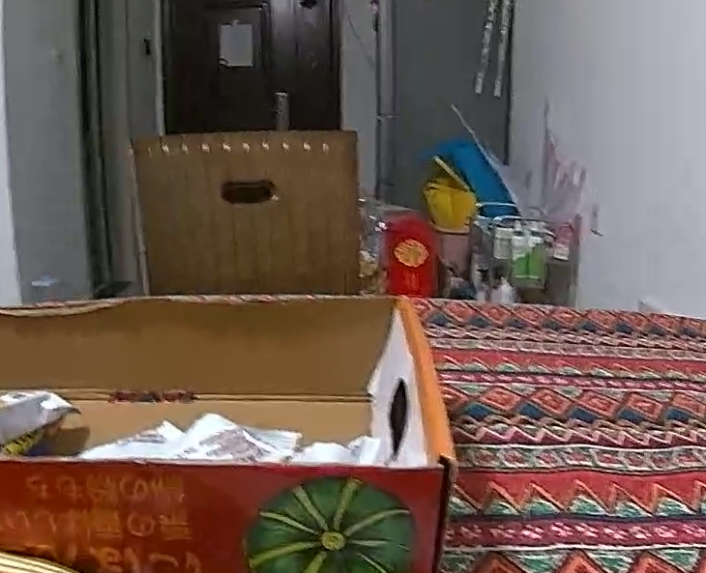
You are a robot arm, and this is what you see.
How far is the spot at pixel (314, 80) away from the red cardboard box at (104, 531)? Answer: roughly 4741 mm
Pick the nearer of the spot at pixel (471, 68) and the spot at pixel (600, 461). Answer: The spot at pixel (600, 461) is nearer the lens.
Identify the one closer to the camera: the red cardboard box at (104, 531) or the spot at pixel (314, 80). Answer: The red cardboard box at (104, 531) is in front.
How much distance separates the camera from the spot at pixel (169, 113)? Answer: It's 4735 mm away.
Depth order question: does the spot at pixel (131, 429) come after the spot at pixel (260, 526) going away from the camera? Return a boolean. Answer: True
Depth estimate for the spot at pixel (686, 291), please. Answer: Roughly 1331 mm from the viewpoint.
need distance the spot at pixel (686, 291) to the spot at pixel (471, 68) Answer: Best guess: 1917 mm.
